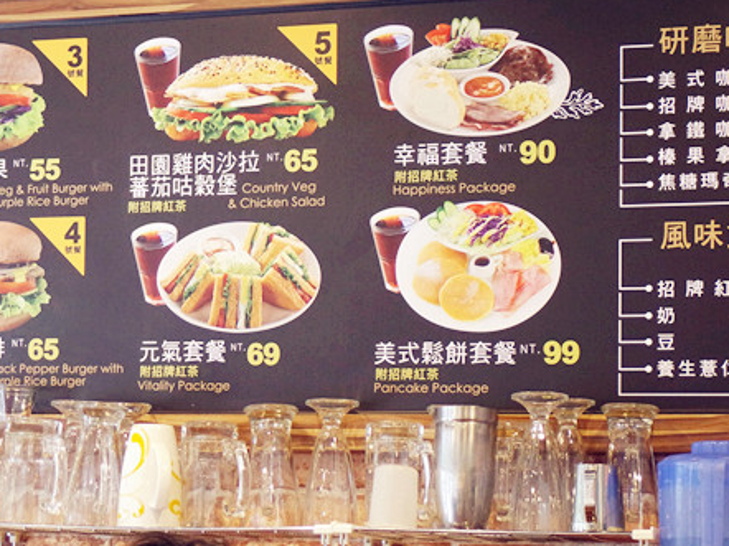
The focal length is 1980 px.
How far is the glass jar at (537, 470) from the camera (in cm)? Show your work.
Endpoints: (540, 390), (540, 532)
True size ≈ 18.1 cm
Size in pixels = 532 − 390 = 142 px
Distance = focal length × true size ÷ size in pixels = 1980 × 18.1 ÷ 142 = 252.4 cm
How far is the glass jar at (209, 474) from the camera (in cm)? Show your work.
Endpoints: (214, 421), (213, 527)
True size ≈ 14.2 cm
Size in pixels = √((214 − 213)² + (527 − 421)²) = 106 px
Distance = focal length × true size ÷ size in pixels = 1980 × 14.2 ÷ 106 = 265.2 cm
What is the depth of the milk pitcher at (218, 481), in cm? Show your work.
Endpoints: (214, 421), (213, 527)
True size ≈ 14.2 cm
Size in pixels = √((214 − 213)² + (527 − 421)²) = 106 px
Distance = focal length × true size ÷ size in pixels = 1980 × 14.2 ÷ 106 = 265.2 cm
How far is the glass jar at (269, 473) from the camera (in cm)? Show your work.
Endpoints: (270, 403), (274, 526)
True size ≈ 16.6 cm
Size in pixels = √((274 − 270)² + (526 − 403)²) = 123 px
Distance = focal length × true size ÷ size in pixels = 1980 × 16.6 ÷ 123 = 267.2 cm
